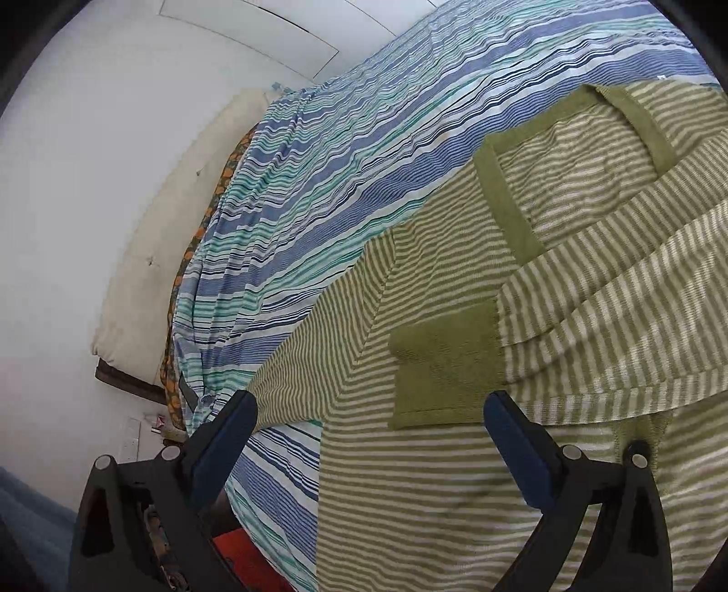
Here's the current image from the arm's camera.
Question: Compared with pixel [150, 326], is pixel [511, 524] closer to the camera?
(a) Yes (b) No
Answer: a

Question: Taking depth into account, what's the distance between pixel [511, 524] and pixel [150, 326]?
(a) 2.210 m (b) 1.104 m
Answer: b

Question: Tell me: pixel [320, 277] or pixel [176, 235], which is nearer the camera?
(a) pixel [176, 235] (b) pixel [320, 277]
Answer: b

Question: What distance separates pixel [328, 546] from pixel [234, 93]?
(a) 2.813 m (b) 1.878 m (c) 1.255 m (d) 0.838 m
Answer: b

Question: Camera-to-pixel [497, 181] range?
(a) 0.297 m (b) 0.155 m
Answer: b

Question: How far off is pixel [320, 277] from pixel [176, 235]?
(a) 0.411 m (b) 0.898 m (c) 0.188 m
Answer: b

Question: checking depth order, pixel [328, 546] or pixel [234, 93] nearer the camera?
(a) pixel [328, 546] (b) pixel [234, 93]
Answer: a

